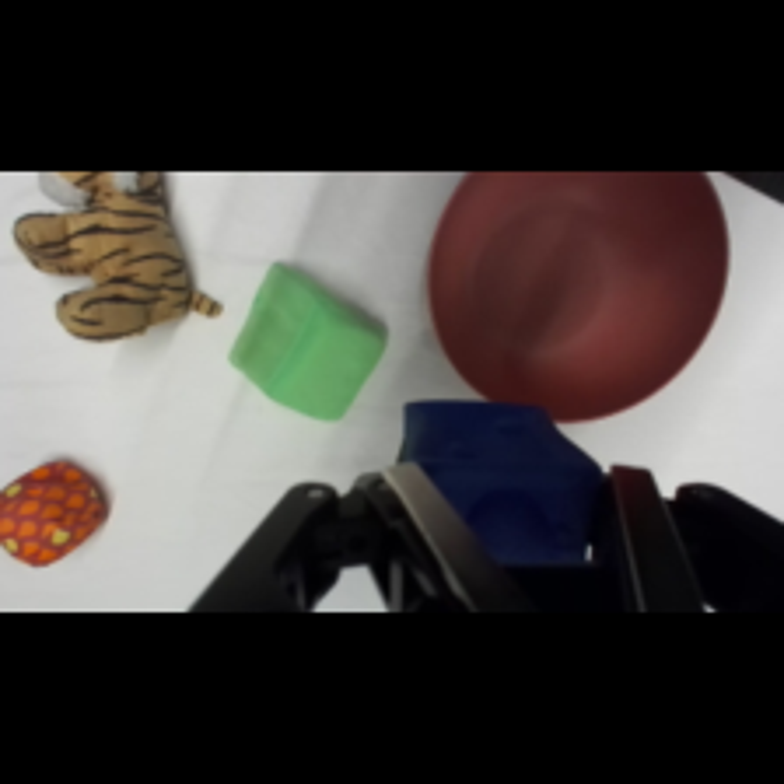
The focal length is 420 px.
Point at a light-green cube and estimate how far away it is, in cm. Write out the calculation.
Pixel: (309, 341)
Edge pixels: (251, 311), (363, 383)
Apparent span = √((363 − 251)² + (383 − 311)²) = 133 px
Real span ≈ 9.2 cm
Distance from the camera = focal length × real span ÷ apparent span = 420 × 9.2 ÷ 133 = 29.1 cm
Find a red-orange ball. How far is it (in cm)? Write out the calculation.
Pixel: (50, 512)
Edge pixels: (32, 475), (69, 550)
Apparent span = √((69 − 32)² + (550 − 475)²) = 84 px
Real span ≈ 6.1 cm
Distance from the camera = focal length × real span ÷ apparent span = 420 × 6.1 ÷ 84 = 30.5 cm
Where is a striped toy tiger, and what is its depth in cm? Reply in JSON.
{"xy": [110, 250], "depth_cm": 24.9}
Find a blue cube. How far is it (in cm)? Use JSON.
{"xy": [491, 467], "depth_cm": 12.0}
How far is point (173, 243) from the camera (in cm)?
27.9
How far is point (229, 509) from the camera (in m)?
0.344
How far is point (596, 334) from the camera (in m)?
0.304
